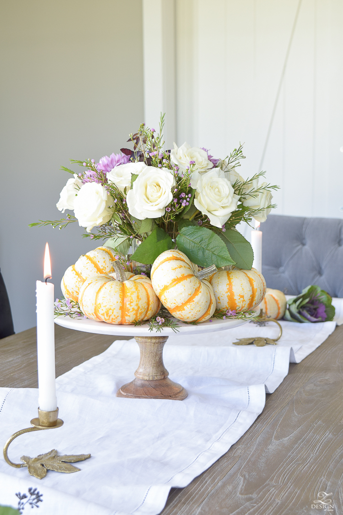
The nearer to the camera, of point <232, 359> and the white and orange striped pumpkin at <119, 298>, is the white and orange striped pumpkin at <119, 298>.
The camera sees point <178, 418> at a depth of 94.3 cm.
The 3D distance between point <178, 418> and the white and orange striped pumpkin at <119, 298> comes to 17.5 cm.
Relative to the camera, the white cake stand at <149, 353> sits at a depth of 102.4 cm.
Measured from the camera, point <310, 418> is 96.2 cm away.
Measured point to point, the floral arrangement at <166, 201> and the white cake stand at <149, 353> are 22.5 cm apart.
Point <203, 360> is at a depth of 121.1 cm.
